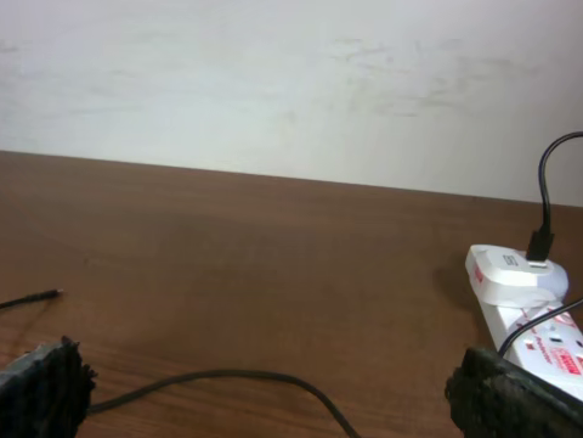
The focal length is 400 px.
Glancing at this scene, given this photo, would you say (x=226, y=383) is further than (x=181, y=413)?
Yes

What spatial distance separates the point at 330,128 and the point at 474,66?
0.205 metres

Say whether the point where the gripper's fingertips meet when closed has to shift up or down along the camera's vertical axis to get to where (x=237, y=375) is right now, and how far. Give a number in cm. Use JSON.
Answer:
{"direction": "down", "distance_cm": 8.4}

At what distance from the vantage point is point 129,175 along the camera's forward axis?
61.3cm

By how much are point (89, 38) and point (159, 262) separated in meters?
0.391

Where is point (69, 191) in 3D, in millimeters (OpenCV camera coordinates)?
(-322, -40, 555)

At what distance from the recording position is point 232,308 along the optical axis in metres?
0.362

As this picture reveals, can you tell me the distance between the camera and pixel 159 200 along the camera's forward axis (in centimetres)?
54.7

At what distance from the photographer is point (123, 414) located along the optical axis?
0.262m

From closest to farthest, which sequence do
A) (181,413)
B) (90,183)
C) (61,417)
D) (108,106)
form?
(61,417) < (181,413) < (90,183) < (108,106)

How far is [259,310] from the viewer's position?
362 mm

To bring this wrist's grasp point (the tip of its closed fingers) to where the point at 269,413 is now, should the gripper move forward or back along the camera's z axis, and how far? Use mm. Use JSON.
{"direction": "forward", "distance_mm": 177}

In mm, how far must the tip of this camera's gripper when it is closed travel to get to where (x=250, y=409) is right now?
205

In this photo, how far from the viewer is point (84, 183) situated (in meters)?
0.582

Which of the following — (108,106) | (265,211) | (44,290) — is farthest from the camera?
(108,106)

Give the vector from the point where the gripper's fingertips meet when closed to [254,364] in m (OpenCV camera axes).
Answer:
(-0.025, 0.079, 0.212)

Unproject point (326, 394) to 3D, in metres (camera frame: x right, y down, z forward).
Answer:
(0.025, 0.128, 0.288)

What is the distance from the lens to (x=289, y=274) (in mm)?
412

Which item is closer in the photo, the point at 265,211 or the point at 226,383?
the point at 226,383

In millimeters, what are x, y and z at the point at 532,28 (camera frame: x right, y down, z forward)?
(301, -238, 502)

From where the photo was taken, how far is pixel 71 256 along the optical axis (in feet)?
1.371

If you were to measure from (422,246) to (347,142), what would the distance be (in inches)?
8.05

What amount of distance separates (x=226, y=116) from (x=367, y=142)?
21.9cm

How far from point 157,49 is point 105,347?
44.2 centimetres

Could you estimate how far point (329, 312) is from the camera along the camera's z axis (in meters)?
0.367

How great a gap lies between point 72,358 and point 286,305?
0.291m

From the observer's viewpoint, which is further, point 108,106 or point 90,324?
point 108,106
